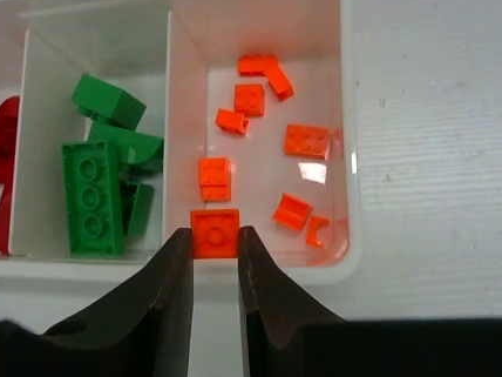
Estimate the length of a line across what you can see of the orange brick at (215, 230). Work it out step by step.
Real size ≈ 1.5 cm
Edges: (215, 209), (215, 257)
Apparent size = 257 − 209 = 48 px
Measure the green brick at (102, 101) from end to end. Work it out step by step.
Real size ≈ 4.2 cm
Edges: (75, 88), (139, 120)
Apparent size = √((139 − 75)² + (120 − 88)²) = 72 px
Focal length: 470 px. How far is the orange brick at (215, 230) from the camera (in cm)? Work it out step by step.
Depth = focal length × real size ÷ apparent size = 470 × 1.5 ÷ 48 = 14.7 cm
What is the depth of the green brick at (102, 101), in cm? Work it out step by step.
Depth = focal length × real size ÷ apparent size = 470 × 4.2 ÷ 72 = 27.4 cm
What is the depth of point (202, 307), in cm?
27.8
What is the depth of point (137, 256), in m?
0.269
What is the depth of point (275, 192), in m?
0.273
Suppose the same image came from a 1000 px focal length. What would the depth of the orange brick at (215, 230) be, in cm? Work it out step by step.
Depth = focal length × real size ÷ apparent size = 1000 × 1.5 ÷ 48 = 31.2 cm
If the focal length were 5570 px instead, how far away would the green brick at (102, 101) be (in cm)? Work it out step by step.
Depth = focal length × real size ÷ apparent size = 5570 × 4.2 ÷ 72 = 324.9 cm
